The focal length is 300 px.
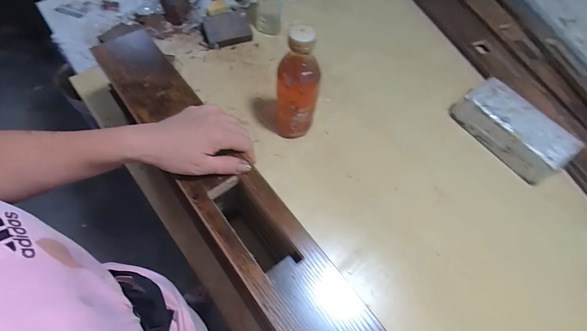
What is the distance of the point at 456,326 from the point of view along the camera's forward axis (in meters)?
0.435

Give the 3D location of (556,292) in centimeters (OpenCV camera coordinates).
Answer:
(43.1, 20.8, 49.1)

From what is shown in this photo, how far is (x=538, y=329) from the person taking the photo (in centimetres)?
44.9

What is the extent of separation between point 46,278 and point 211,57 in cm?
54.8

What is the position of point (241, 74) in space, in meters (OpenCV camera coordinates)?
(-0.113, -0.199, 0.656)

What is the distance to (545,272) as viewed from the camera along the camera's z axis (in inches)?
19.89

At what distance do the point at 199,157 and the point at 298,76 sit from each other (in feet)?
0.692

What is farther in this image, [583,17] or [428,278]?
[583,17]

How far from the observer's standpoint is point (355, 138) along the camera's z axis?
1.920 ft

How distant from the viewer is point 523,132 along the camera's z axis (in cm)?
55.0

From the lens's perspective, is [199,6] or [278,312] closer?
[278,312]

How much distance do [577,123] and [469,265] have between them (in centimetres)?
41.9

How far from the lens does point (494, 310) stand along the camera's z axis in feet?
1.493

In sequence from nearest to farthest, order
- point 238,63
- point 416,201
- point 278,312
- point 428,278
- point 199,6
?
point 278,312 → point 428,278 → point 416,201 → point 238,63 → point 199,6

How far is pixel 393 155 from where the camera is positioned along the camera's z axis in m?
0.574

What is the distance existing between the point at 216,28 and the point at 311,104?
0.366 m

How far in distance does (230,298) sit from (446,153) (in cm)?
48.1

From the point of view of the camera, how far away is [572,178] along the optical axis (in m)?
0.570

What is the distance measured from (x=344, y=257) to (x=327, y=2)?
26.08 inches

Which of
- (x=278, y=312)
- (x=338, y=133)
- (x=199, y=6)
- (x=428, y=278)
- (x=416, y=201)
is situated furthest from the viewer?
(x=199, y=6)

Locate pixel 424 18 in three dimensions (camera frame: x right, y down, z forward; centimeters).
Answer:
(34.5, -38.6, 78.8)

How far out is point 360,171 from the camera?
1.807 ft

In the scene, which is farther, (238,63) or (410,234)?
(238,63)
